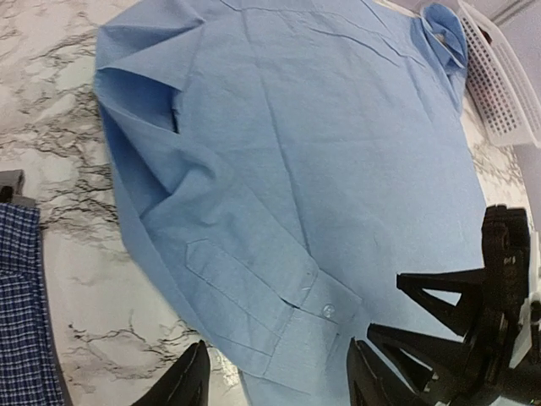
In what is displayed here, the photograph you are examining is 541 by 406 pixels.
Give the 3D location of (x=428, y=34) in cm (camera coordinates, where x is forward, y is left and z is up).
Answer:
(39.9, -27.7, 31.5)

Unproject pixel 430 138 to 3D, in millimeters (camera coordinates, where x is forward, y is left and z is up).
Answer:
(366, -226, 103)

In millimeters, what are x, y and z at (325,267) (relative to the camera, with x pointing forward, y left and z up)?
(260, -46, -55)

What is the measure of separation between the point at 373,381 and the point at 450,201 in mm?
372

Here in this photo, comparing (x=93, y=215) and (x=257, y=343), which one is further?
(x=257, y=343)

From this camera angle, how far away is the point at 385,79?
35.4 centimetres

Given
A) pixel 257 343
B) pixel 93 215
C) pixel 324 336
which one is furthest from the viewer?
pixel 324 336

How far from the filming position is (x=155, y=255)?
186 millimetres

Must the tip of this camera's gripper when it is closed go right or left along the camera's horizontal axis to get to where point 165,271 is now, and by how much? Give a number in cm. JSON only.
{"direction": "left", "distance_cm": 7.9}

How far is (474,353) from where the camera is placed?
128mm

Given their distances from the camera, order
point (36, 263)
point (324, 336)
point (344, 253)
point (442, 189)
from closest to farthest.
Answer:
point (36, 263), point (324, 336), point (344, 253), point (442, 189)

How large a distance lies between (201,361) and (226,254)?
143 mm

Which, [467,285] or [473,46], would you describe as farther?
[473,46]

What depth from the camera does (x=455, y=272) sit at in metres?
0.188

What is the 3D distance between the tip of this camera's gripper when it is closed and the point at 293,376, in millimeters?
169

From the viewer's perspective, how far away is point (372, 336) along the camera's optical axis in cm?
19.1

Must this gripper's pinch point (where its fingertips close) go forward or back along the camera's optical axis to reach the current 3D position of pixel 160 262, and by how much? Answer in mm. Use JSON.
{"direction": "forward", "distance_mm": 95}

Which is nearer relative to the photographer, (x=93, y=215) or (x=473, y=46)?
(x=93, y=215)

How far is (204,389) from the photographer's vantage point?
0.086m

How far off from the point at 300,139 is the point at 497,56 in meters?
0.701

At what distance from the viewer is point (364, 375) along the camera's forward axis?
0.071m

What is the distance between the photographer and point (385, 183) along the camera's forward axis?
0.310 meters

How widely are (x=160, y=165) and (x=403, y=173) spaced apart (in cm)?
27.6

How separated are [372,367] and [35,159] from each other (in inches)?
11.02

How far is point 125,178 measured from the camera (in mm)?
194

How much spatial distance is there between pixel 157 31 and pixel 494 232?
0.870ft

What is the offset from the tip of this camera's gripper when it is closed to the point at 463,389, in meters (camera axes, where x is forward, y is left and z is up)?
(0.027, -0.111, -0.054)
